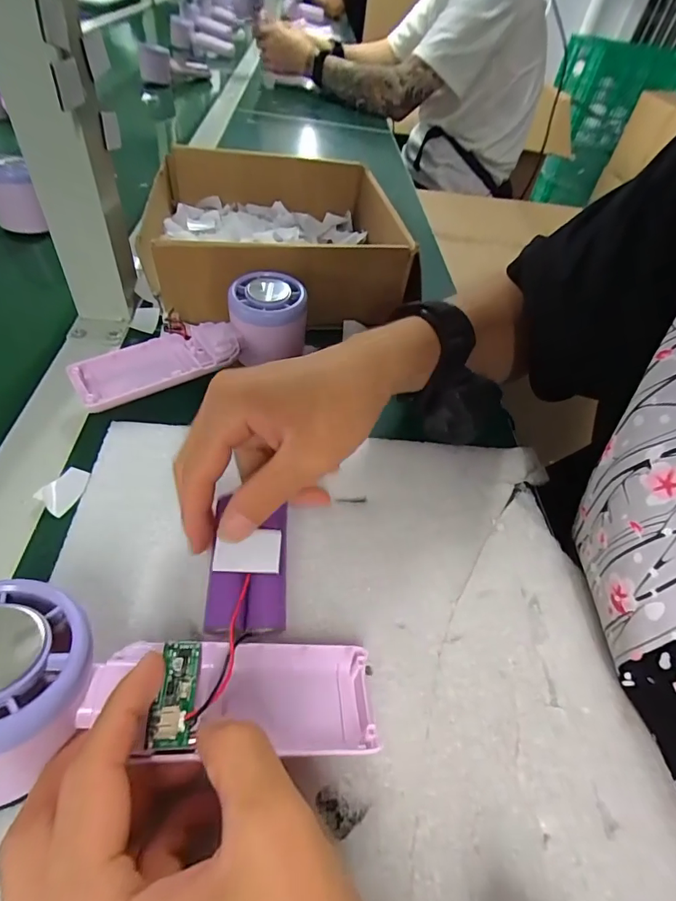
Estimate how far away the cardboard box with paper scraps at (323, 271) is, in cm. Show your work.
Opposite edges: (137, 234), (417, 253)
True span ≈ 26.8 cm
Apparent span = √((417 − 137)² + (253 − 234)²) = 281 px
Focal length ≈ 450 px
Depth = focal length × true span ÷ apparent span = 450 × 26.8 ÷ 281 = 42.9 cm
